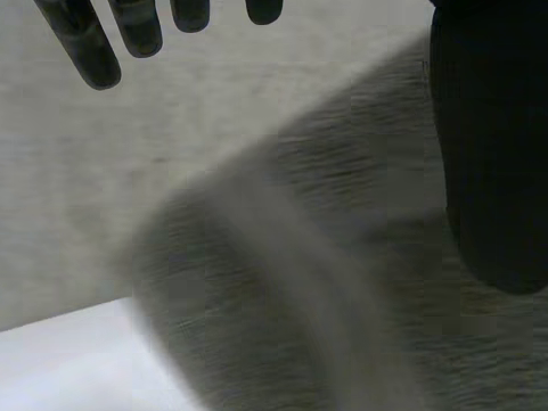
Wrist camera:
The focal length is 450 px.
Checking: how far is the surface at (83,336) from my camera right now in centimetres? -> 46.2 cm
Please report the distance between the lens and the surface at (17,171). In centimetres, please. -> 50.3 cm
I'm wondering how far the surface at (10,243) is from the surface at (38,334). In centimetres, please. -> 10.6 cm
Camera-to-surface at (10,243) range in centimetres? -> 49.8 cm
